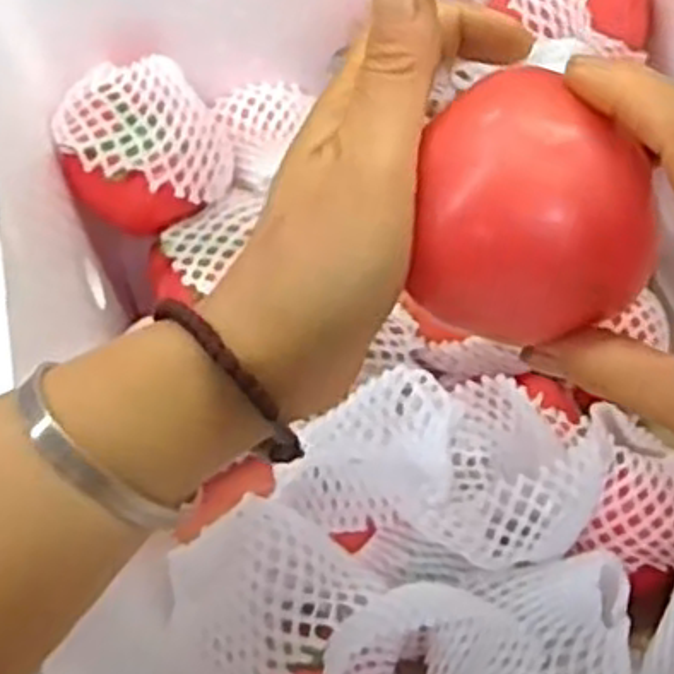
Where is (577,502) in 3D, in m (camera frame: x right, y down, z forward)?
(0.100, 0.068, 0.424)

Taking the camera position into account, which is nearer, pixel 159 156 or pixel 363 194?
pixel 363 194

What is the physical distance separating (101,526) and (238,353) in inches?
2.24

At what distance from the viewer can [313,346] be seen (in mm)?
275

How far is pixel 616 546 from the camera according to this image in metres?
0.46

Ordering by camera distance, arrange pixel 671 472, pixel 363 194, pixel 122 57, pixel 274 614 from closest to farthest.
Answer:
pixel 363 194 → pixel 274 614 → pixel 671 472 → pixel 122 57

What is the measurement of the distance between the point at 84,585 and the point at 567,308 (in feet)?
0.49

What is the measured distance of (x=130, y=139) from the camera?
0.50m

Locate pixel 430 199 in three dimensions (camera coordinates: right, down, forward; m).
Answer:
(0.025, -0.037, 0.280)

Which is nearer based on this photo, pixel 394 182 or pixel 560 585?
pixel 394 182

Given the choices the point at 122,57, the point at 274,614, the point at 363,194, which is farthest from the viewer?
the point at 122,57

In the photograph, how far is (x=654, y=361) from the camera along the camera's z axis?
27.2cm

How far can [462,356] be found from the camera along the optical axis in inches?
19.73

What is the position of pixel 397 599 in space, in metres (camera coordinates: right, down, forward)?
(0.025, 0.108, 0.424)

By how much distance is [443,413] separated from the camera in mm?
427

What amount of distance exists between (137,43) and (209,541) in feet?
0.85

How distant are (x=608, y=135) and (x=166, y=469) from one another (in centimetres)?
14.5

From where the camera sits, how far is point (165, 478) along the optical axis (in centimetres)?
27.7

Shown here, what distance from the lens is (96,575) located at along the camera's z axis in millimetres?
281

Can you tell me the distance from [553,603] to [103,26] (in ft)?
1.11

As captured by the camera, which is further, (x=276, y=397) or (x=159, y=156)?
(x=159, y=156)

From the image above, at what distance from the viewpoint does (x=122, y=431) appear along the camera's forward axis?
0.892 ft

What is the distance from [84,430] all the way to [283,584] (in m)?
0.16
